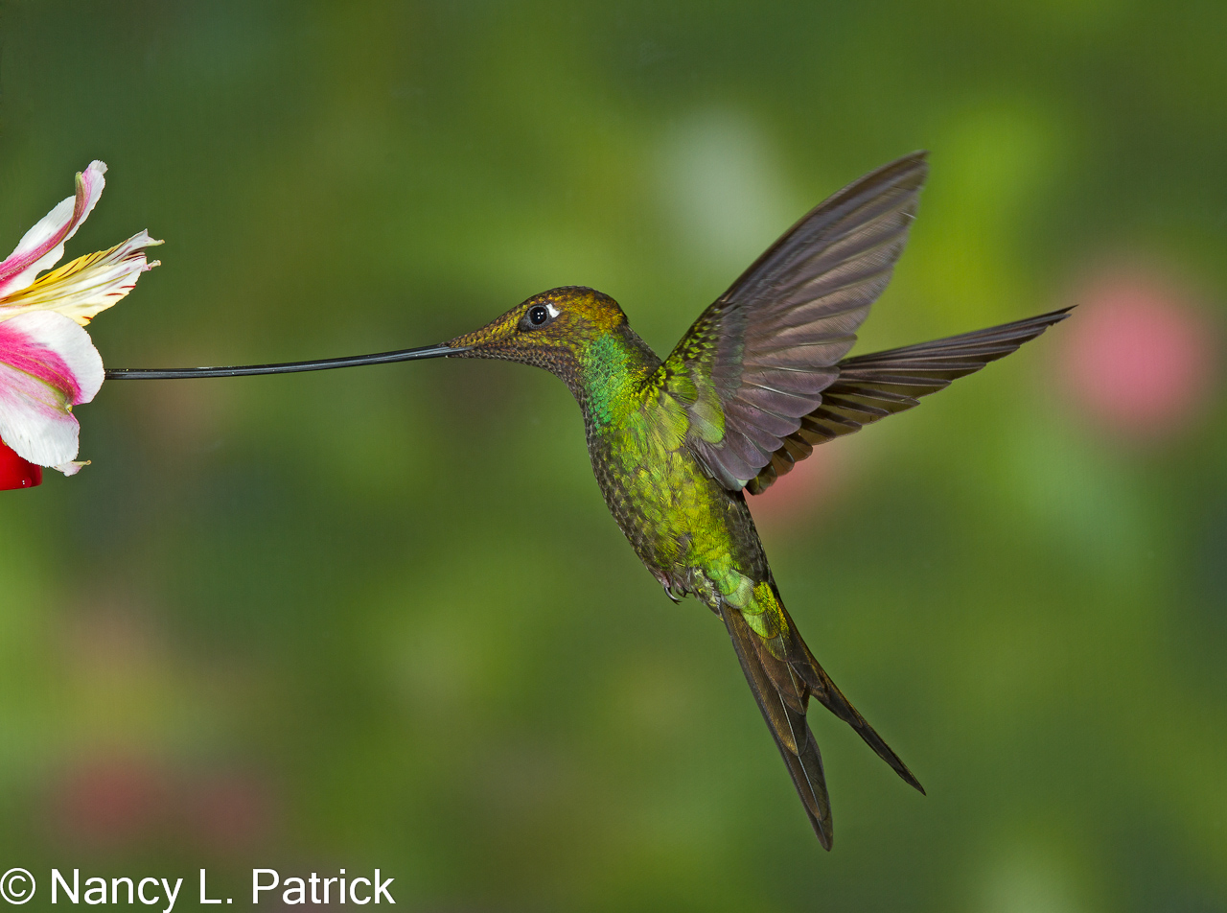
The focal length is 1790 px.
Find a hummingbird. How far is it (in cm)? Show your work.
Pixel: (734, 425)
Edges: (793, 226), (822, 844)
Size in the image = sqrt((822 - 793)^2 + (844 - 226)^2) = 619 px
True size ≈ 14.3 cm
Depth = focal length * true size / size in the image = 1790 * 14.3 / 619 = 41.4 cm
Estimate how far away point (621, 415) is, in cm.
41.6
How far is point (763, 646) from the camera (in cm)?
43.6
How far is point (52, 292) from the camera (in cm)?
42.4
